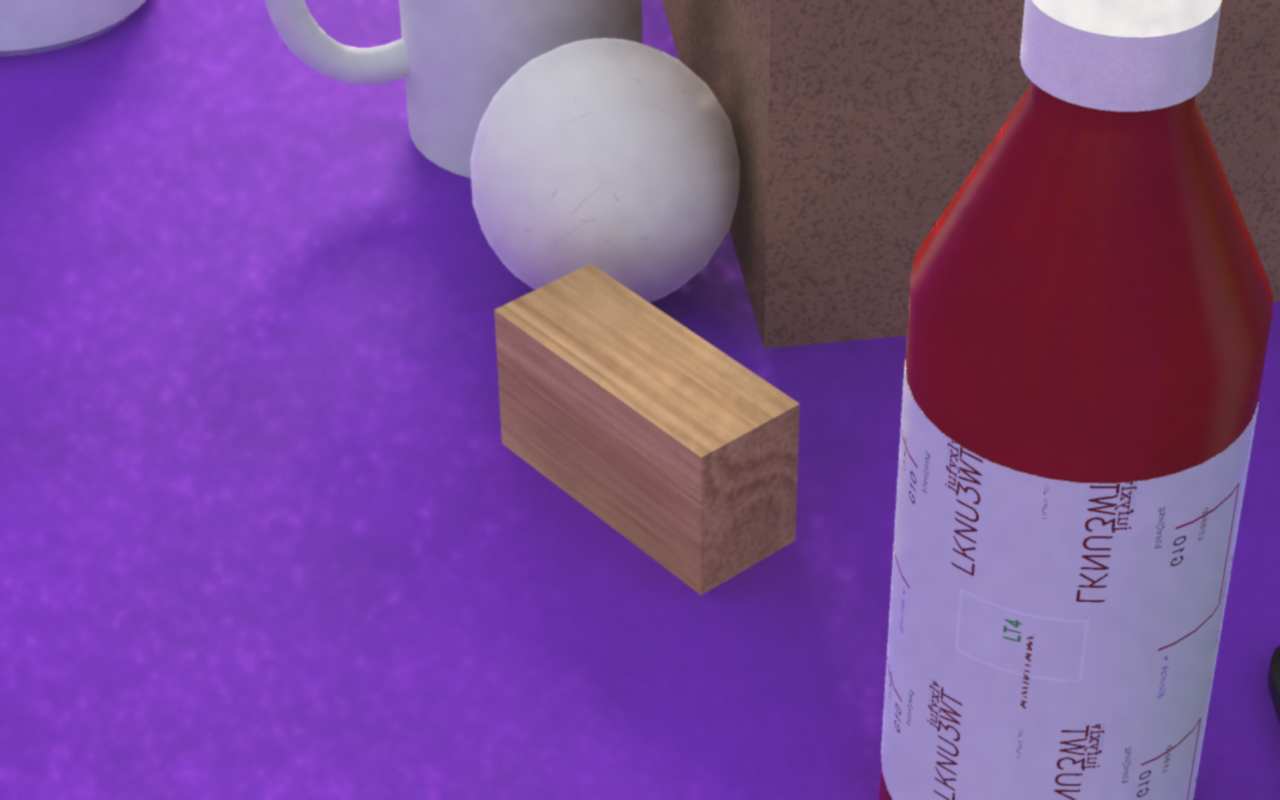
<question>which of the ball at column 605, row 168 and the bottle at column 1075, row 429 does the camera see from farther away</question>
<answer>the ball</answer>
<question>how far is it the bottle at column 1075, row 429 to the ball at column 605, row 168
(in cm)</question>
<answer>21.5 centimeters</answer>
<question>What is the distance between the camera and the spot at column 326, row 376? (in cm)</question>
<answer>63.7 centimeters</answer>
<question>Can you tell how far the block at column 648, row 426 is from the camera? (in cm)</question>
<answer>55.9 centimeters</answer>
